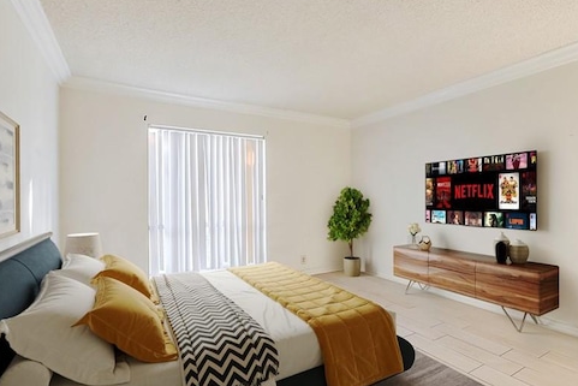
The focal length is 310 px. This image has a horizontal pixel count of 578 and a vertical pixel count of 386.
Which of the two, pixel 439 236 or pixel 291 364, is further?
pixel 439 236

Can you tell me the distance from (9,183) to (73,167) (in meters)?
1.85

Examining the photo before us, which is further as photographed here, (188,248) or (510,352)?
(188,248)

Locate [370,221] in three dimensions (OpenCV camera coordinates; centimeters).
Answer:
(138, 49, 510)

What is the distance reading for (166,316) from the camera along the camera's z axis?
207 cm

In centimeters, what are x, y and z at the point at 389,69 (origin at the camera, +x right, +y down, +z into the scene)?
(108, -130, 326)

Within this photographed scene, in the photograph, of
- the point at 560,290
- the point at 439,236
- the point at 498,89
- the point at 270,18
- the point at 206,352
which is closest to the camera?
the point at 206,352

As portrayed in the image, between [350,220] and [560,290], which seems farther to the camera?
[350,220]

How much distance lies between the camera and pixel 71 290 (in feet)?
5.57

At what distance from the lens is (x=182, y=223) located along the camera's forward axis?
4.24 m

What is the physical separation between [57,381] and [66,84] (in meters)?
3.36

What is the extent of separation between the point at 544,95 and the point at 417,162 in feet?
5.25

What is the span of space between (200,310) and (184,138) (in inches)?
110

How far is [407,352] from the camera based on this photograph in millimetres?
2076

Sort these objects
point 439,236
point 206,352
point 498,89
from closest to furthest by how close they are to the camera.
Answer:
point 206,352, point 498,89, point 439,236

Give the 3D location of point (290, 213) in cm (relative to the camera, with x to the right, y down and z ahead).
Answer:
(4, 33, 497)

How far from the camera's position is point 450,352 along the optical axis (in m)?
2.48

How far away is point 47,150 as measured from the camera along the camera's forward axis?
3010mm

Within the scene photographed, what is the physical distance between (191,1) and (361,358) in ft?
8.54

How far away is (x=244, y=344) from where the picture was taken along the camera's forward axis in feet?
5.32

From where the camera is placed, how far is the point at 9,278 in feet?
5.20

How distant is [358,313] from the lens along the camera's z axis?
2013mm

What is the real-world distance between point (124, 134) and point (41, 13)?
166 cm
